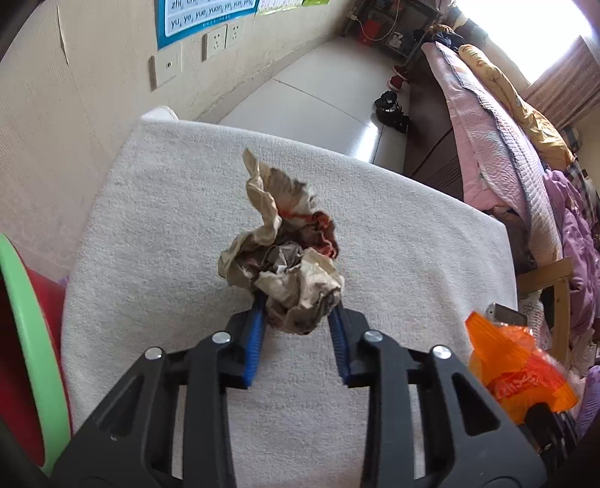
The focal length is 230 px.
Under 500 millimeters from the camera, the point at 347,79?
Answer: no
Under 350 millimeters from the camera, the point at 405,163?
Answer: no
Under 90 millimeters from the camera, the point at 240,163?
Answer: no
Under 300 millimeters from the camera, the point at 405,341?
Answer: yes
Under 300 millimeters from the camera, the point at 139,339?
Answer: yes
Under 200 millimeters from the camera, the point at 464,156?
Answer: no
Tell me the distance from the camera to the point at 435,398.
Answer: 48 millimeters, roughly.
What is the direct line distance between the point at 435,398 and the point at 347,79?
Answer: It comes to 1462 millimeters.
